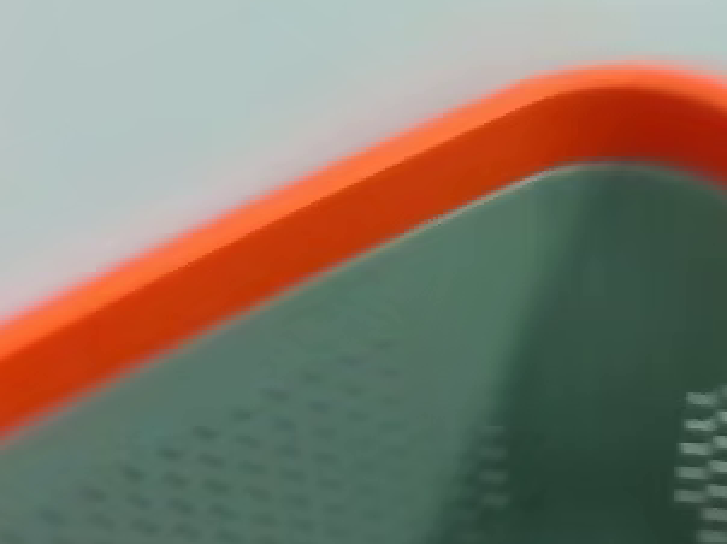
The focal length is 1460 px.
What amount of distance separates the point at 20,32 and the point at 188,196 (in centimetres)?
6.1

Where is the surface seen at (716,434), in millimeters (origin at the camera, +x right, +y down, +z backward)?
(99, 46, -411)

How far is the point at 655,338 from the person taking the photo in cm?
40.2

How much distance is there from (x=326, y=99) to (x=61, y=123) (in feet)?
0.22

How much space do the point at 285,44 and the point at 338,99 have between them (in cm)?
2.4

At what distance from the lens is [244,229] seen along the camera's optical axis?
33.2 centimetres

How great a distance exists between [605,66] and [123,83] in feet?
0.42

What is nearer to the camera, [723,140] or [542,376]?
[723,140]

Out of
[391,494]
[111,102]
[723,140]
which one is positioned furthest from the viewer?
[391,494]

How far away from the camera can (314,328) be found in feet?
1.18

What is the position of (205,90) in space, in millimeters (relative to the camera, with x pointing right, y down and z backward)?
(-35, -40, -324)

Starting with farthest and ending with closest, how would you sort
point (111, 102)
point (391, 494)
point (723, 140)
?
point (391, 494) > point (723, 140) > point (111, 102)

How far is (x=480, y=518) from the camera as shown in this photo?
17.41 inches

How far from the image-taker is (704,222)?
1.223ft

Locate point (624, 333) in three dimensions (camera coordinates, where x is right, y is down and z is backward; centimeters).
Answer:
(7.2, 1.7, -40.5)

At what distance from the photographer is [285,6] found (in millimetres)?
325

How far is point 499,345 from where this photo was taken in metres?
0.40

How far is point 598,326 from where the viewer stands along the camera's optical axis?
15.95 inches

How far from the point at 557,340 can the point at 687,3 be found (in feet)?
0.33

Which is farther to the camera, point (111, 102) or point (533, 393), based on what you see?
point (533, 393)

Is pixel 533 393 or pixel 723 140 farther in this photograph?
pixel 533 393

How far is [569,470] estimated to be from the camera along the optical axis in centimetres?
43.9

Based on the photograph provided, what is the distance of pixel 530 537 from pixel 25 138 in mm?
223
